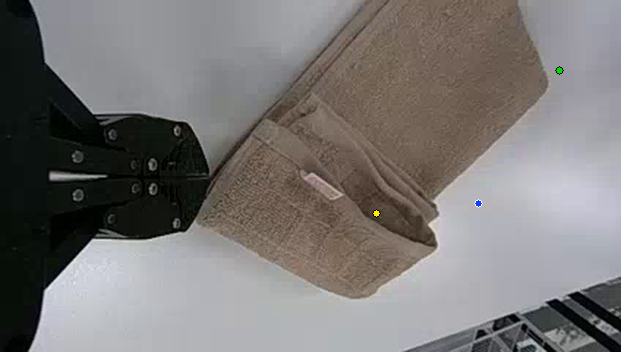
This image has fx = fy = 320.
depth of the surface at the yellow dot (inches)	10.6
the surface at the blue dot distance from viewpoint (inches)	14.2
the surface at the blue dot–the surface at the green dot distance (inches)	6.3
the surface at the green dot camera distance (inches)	12.9
